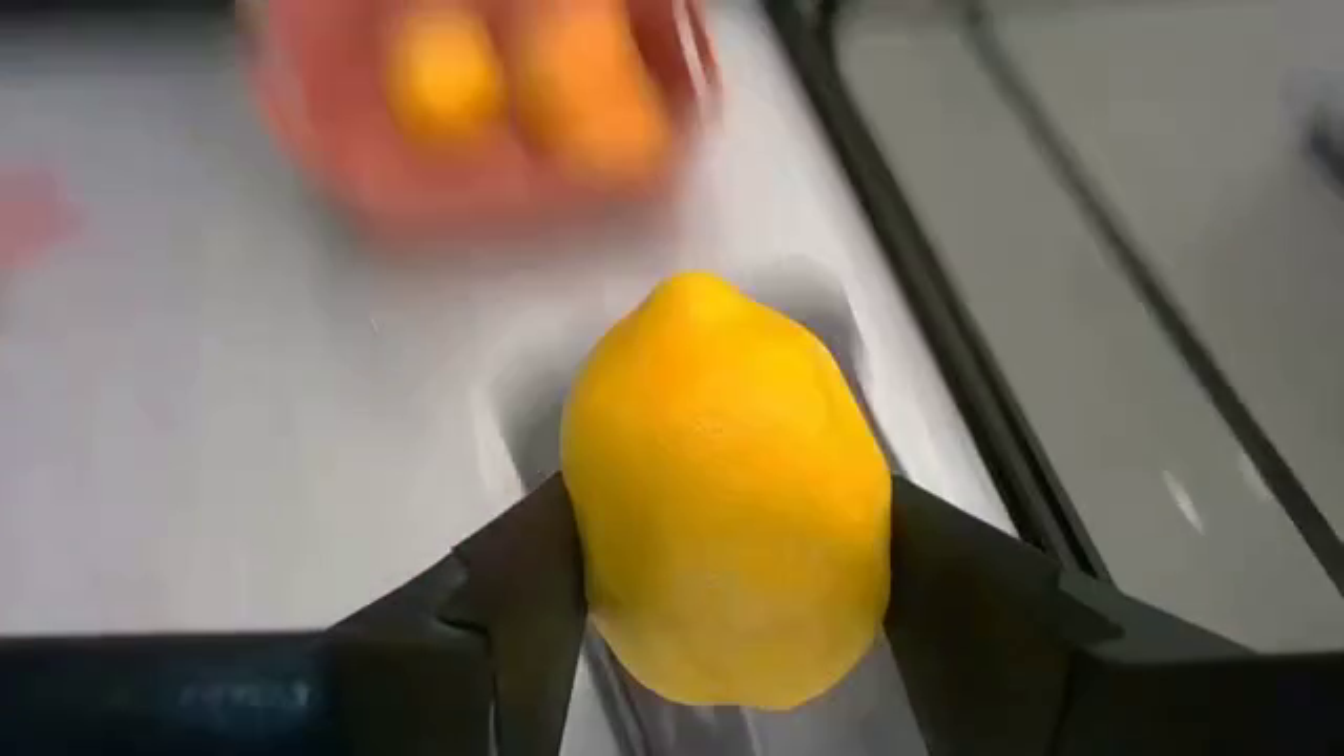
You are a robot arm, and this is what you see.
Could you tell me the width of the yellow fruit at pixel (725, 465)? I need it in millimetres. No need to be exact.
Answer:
43 millimeters
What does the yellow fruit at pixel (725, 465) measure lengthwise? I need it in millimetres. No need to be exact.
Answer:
65 millimeters
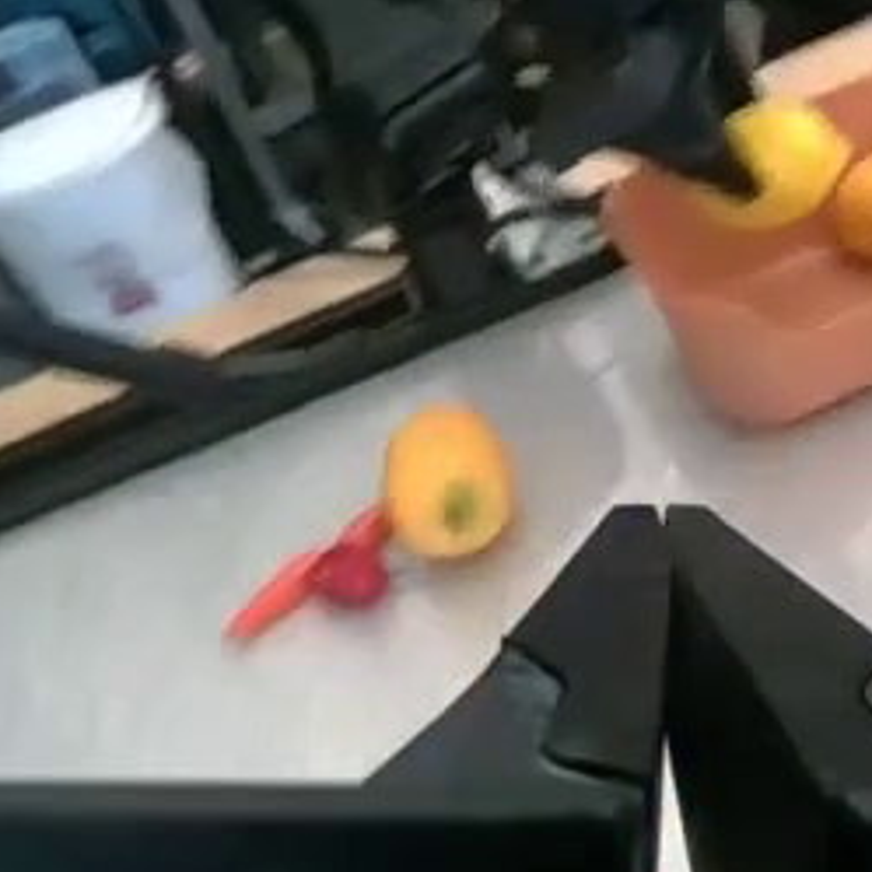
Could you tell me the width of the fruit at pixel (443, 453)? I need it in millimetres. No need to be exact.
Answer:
51 millimeters
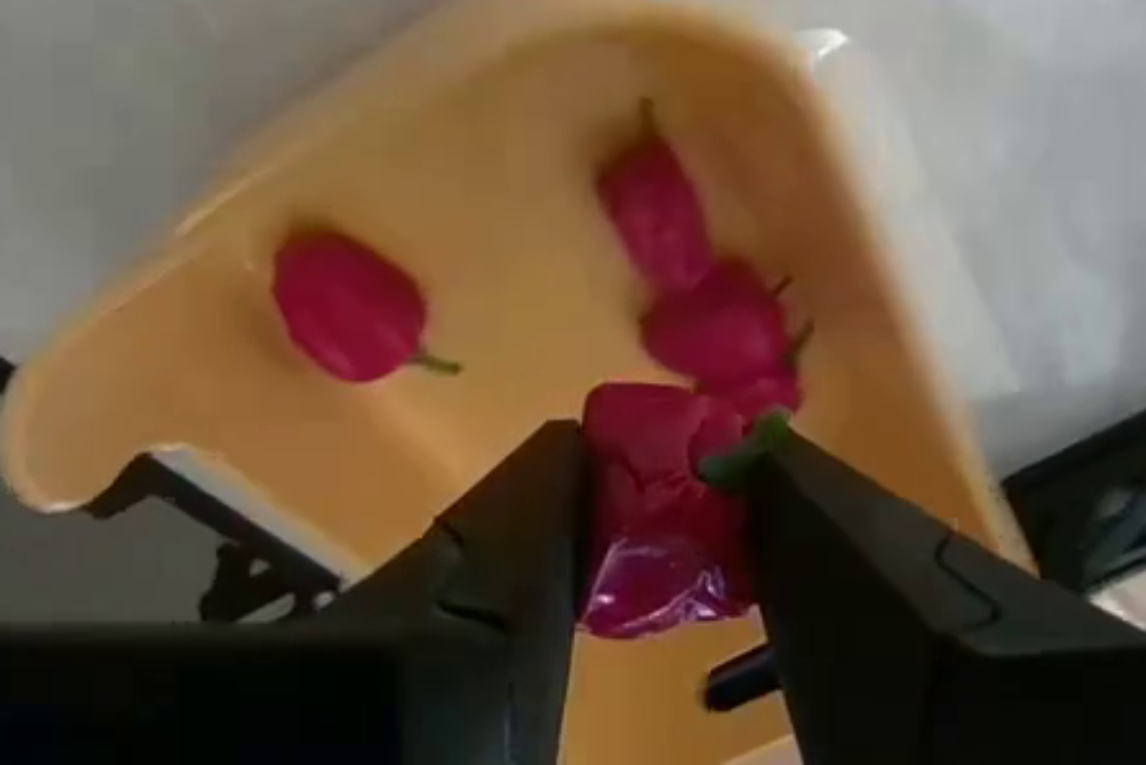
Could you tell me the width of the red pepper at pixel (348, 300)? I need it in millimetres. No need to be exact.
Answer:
32 millimeters
